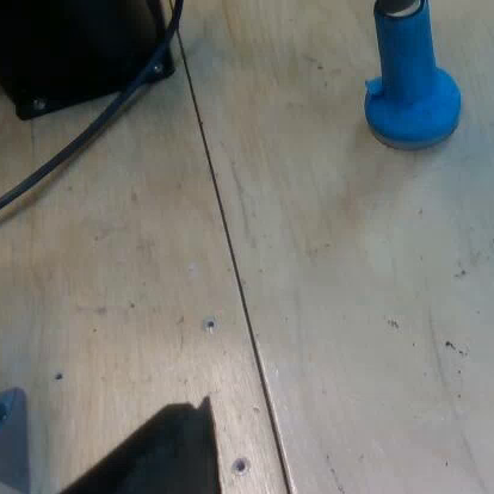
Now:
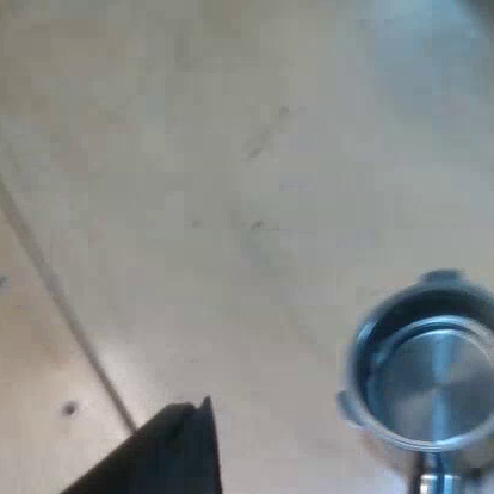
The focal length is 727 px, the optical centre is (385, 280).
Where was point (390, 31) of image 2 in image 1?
out of view
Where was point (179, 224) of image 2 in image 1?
[381, 311]
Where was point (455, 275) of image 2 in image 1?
out of view
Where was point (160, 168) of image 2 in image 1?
[377, 252]
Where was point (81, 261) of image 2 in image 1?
[284, 319]
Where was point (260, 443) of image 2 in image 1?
out of view
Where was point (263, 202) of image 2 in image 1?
[465, 313]
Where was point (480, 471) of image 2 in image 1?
out of view
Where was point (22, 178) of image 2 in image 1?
[254, 225]
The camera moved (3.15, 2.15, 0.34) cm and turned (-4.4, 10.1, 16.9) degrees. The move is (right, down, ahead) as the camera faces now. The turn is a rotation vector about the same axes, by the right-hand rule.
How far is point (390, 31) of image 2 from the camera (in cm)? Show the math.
In image 1: out of view, so can't triangulate
Depth by eye ≈ 34.6 cm
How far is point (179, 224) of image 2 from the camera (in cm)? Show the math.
In image 1: (381, 311)
Lens distortion: small
Corrected for the turn = (381, 311) rotated by (4.4, -10.1, -16.9) degrees = (254, 275)
Shift in x = 254 - 179 = 75 px
Pixels from centre = 254 - 385 = -131 px
Depth = (focal length · move right - pixels from centre · move ahead) / shift = (727 · 3.15 - (-131) · 0.34) / 75 = (2290.05 - (-44.54)) / 75 = 2334.59 / 75 = 31.1 cm
